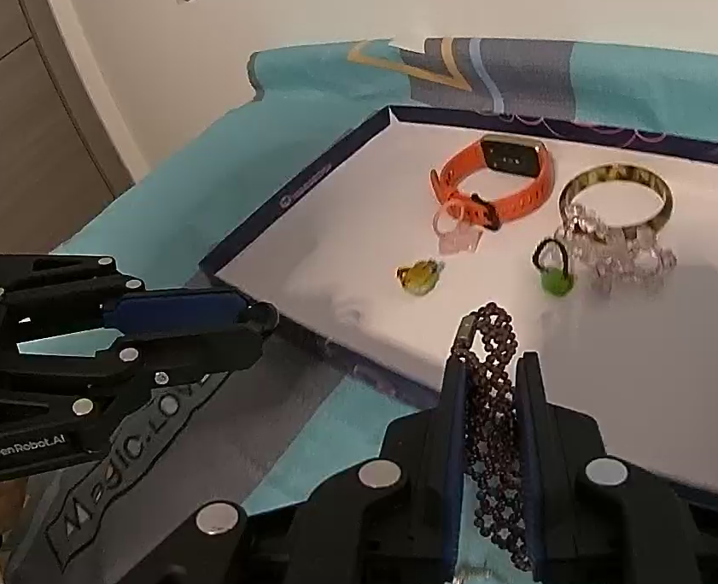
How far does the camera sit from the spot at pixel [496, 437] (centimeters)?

The spot at pixel [496, 437] appears at a camera distance of 11.5 cm.

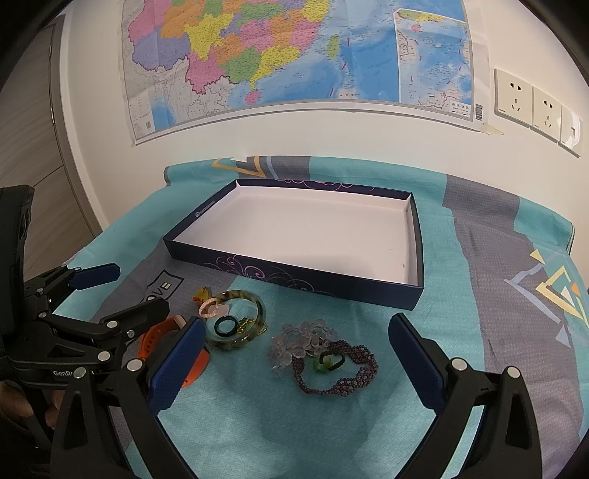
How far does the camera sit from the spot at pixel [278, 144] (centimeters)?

The spot at pixel [278, 144] appears at a camera distance of 41.5 cm.

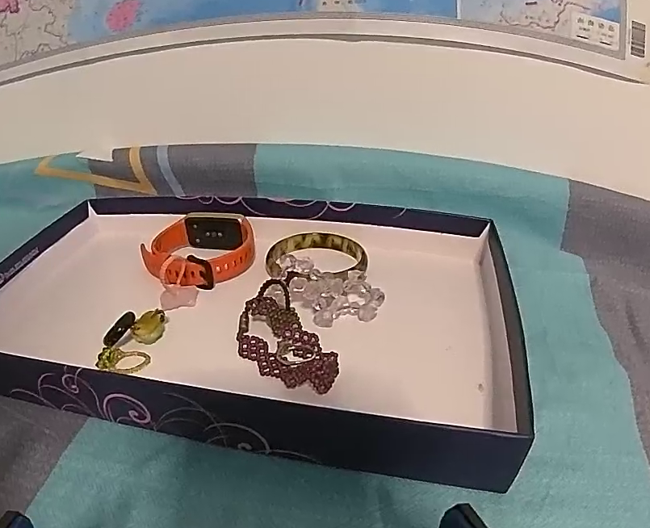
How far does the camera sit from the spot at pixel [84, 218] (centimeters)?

The spot at pixel [84, 218] appears at a camera distance of 35.1 cm.

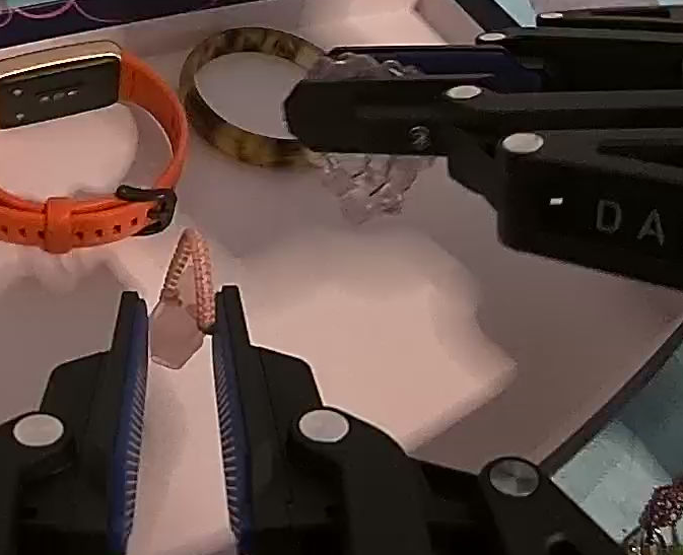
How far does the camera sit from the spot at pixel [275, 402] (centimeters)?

The spot at pixel [275, 402] appears at a camera distance of 9.3 cm.

